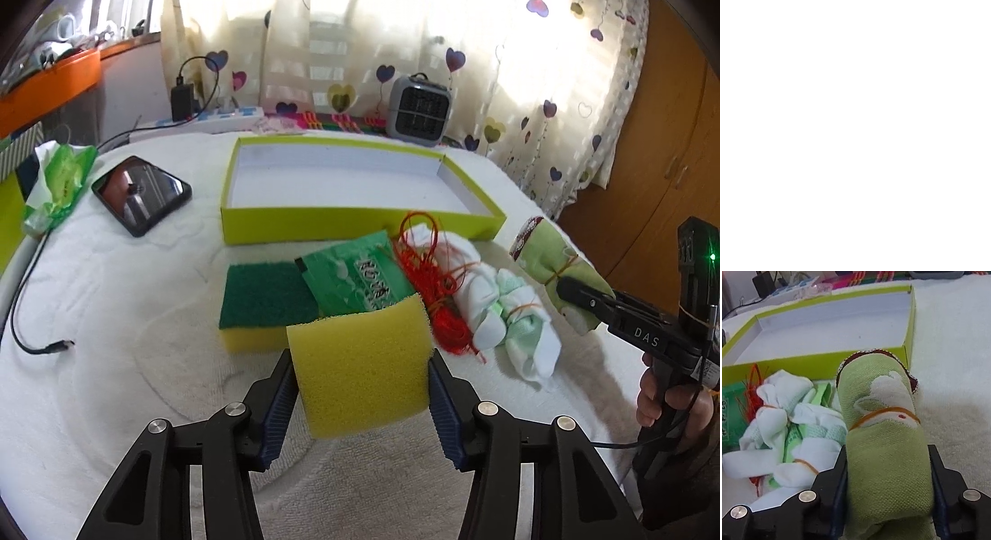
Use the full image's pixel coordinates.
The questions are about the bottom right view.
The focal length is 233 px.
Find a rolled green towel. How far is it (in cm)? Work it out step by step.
Pixel: (887, 442)
Endpoints: (846, 450), (927, 447)
Apparent size = sqrt((927 - 846)^2 + (450 - 447)^2) = 81 px
Physical size ≈ 3.6 cm
Depth = focal length * physical size / apparent size = 233 * 3.6 / 81 = 10.4 cm
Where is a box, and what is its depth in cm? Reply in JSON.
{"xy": [812, 363], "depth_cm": 21.5}
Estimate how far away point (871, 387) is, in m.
0.118
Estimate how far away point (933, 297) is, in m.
0.335
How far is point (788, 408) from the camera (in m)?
0.169
